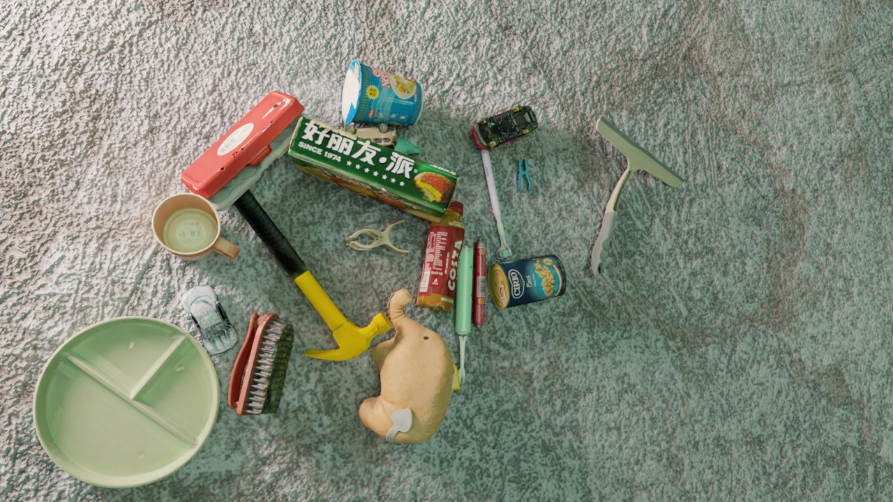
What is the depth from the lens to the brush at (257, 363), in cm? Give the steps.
Opposite edges: (272, 312), (249, 414)
True span across the view ≈ 15.0 cm
Span in the image = √((272 - 249)² + (414 - 312)²) = 105 px
Focal length ≈ 640 px
Depth = focal length × true span / span in the image = 640 × 15.0 / 105 = 91.4 cm
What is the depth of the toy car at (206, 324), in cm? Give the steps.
Opposite edges: (194, 287), (226, 351)
True span across the view ≈ 10.3 cm
Span in the image = √((226 - 194)² + (351 - 287)²) = 72 px
Depth = focal length × true span / span in the image = 640 × 10.3 / 72 = 91.6 cm
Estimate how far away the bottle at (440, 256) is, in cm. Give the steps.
Opposite edges: (453, 201), (434, 310)
True span across the view ≈ 17.6 cm
Span in the image = √((453 - 434)² + (310 - 201)²) = 111 px
Depth = focal length × true span / span in the image = 640 × 17.6 / 111 = 101.5 cm
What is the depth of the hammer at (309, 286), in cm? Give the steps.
Opposite edges: (237, 198), (384, 333)
True span across the view ≈ 29.5 cm
Span in the image = √((384 - 237)² + (333 - 198)²) = 200 px
Depth = focal length × true span / span in the image = 640 × 29.5 / 200 = 94.4 cm
